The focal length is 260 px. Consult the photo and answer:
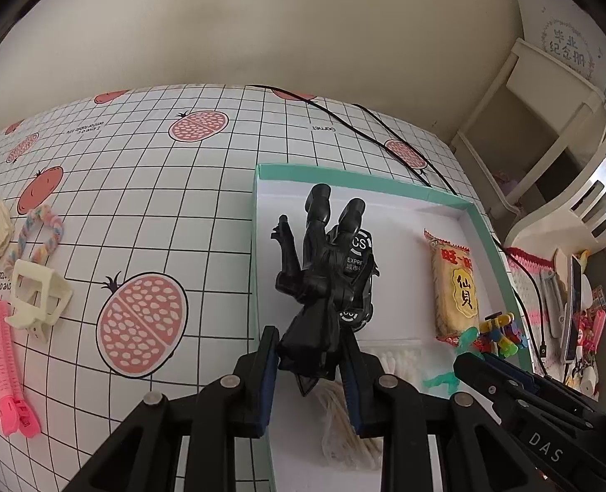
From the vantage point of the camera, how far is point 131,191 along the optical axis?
178 mm

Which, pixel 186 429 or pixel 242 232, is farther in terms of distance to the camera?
pixel 242 232

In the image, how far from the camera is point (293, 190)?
0.662 feet

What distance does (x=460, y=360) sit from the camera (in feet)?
0.43

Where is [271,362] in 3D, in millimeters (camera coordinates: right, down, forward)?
(-12, 44, 89)

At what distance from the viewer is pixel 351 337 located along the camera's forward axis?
0.10 m

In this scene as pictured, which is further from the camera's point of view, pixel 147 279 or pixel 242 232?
pixel 242 232

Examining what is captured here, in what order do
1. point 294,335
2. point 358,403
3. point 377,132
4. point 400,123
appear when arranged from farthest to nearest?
point 400,123 > point 377,132 > point 294,335 > point 358,403

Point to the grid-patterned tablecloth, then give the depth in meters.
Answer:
[161, 191], 0.185 meters

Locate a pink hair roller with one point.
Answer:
(5, 365)

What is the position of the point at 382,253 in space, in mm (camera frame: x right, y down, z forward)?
(63, 5, 197)

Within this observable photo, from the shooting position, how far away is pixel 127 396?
102mm

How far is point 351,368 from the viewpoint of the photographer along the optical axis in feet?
0.27

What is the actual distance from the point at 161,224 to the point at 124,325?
0.08 meters

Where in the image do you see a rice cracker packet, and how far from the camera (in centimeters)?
(456,291), 16.3 centimeters

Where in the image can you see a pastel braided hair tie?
[41, 232]

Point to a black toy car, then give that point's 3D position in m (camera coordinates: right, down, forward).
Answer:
(358,274), at (0.033, 0.017, 0.148)

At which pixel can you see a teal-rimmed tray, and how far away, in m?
(481, 236), 0.222 m

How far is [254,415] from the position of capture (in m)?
0.06

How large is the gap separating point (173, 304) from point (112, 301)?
0.04 metres

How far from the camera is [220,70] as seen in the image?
0.35 metres

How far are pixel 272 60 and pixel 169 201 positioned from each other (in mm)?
328

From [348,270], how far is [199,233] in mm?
107
